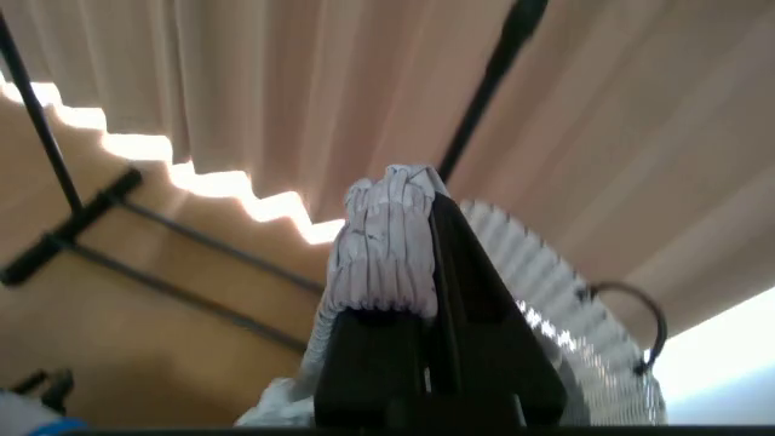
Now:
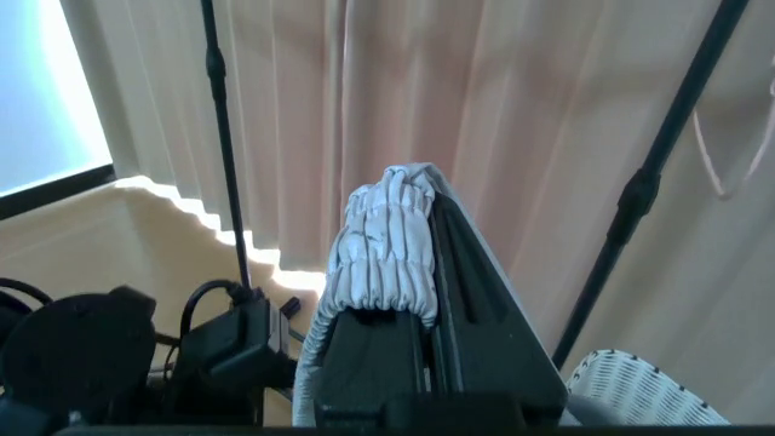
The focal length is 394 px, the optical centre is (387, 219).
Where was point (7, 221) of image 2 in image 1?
out of view
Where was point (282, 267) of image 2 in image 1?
[117, 127]
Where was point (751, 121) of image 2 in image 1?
out of view
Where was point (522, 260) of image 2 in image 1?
[400, 116]
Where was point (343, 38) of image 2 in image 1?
out of view
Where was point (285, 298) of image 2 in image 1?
[126, 165]
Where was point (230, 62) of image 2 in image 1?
out of view
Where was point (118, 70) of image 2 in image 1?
out of view
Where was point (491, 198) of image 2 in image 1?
[369, 38]
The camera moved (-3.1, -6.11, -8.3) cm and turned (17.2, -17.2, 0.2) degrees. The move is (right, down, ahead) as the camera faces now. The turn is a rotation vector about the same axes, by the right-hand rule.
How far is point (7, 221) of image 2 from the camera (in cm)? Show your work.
Same point in image 1: out of view, so can't triangulate
Estimated depth ≈ 157.6 cm
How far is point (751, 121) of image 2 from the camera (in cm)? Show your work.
Same point in image 1: out of view, so can't triangulate
Estimated depth ≈ 57.5 cm
